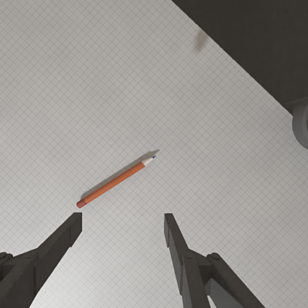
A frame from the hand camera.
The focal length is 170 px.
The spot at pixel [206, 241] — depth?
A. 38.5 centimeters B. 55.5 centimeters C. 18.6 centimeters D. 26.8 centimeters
D.
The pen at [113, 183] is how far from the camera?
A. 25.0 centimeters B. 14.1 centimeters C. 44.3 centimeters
A.
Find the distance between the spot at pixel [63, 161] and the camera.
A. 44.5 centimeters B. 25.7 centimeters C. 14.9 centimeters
B.
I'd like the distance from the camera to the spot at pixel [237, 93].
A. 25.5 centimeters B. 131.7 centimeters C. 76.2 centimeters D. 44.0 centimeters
A.
